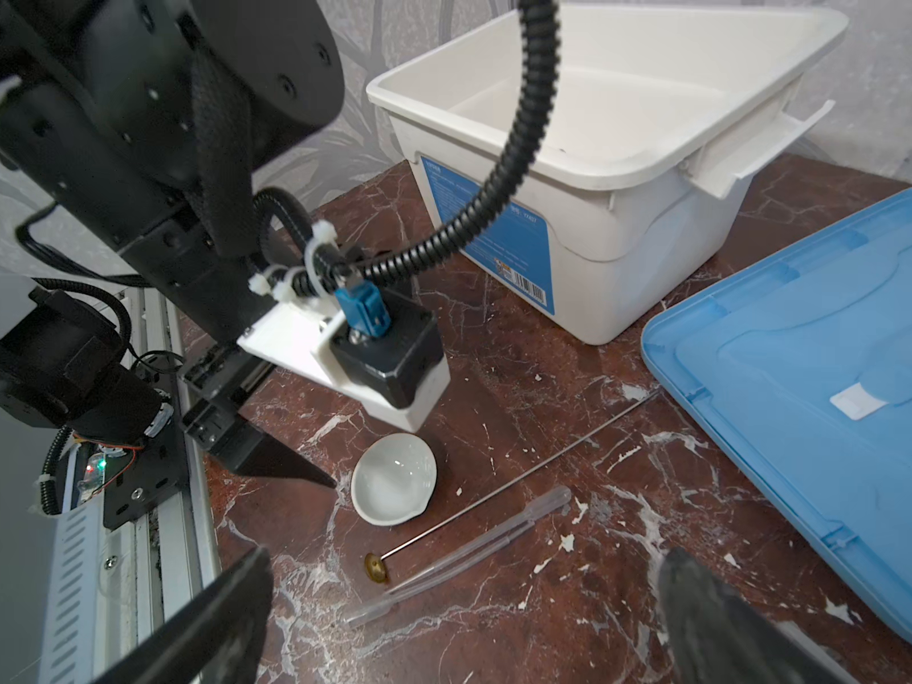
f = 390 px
Sliding the rod seen at (519, 473) over to the box seen at (638, 237) would move it in the image in this vertical direction: up.
In the image, the sideways direction away from the box seen at (638, 237) for the gripper is left.
Compared with the jaws, the rod seen at (519, 473) is further to the right in the image.
